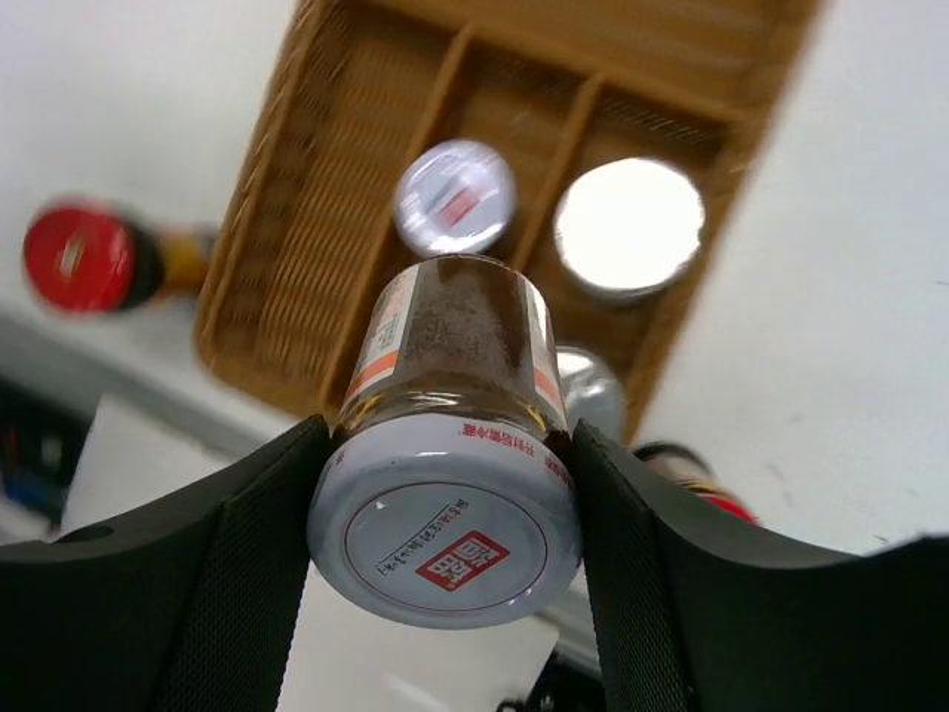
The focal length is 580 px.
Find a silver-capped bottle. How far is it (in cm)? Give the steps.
Pixel: (630, 223)
Edge pixels: (557, 245), (704, 209)
Span in pixels = sqrt((704 - 557)**2 + (245 - 209)**2) = 151 px
Real span ~ 6.3 cm
Depth = focal length * real span / span in pixels = 580 * 6.3 / 151 = 24.2 cm
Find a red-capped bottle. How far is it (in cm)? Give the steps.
Pixel: (82, 257)
Edge pixels: (102, 312), (125, 213)
Span in pixels = sqrt((125 - 102)**2 + (312 - 213)**2) = 102 px
Real span ~ 5.6 cm
Depth = focal length * real span / span in pixels = 580 * 5.6 / 102 = 31.8 cm
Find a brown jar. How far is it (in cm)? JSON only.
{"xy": [447, 334], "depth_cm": 14.2}
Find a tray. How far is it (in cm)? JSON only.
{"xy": [260, 284], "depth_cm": 42.2}
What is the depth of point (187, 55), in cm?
43.6
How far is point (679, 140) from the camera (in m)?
0.38
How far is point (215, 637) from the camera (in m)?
0.09
